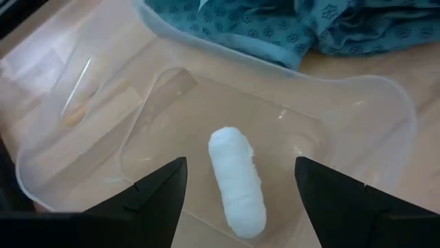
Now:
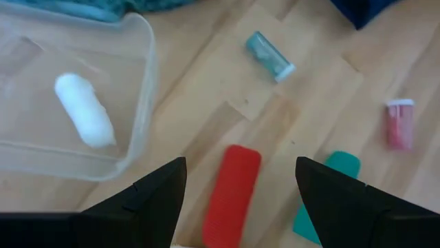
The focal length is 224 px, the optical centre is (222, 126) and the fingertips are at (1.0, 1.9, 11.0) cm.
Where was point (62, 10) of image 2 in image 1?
[236, 45]
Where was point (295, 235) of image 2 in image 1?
out of view
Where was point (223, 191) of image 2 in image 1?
out of view
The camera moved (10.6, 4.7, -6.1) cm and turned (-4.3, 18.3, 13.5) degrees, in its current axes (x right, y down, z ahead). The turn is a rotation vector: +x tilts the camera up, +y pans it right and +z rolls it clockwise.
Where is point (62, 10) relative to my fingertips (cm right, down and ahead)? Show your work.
Same point in image 1: (236, 45)
Lens distortion: small
Corrected for the turn = (236, 45) rotated by (4.3, -18.3, -13.5) degrees = (140, 29)
Shift in x = 140 - 62 = 78 px
Pixels from centre = 140 - 222 = -82 px
Depth = (focal length * move right - pixels from centre * move ahead) / shift = (224 * 10.6 - (-82) * (-6.1)) / 78 = (2374.4 - 500.2) / 78 = 1874.2 / 78 = 24.0 cm
Right of the camera ~ -17.4 cm
Down from the camera ~ -12.6 cm
From the fingertips = (right, down, depth) - fingertips = (-17.4, -12.6, 24.0) - (1.0, 1.9, 11.0) = (-18.4, -14.5, 13.0) cm
Between the fingers? no
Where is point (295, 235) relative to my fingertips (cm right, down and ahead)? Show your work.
Same point in image 1: out of view, so can't triangulate
Depth by eye ~ 24.6 cm
Right of the camera ~ 8.1 cm
Down from the camera ~ 12.2 cm
From the fingertips = (right, down, depth) - fingertips = (8.1, 12.2, 24.6) - (1.0, 1.9, 11.0) = (7.1, 10.3, 13.6) cm
Between the fingers? no
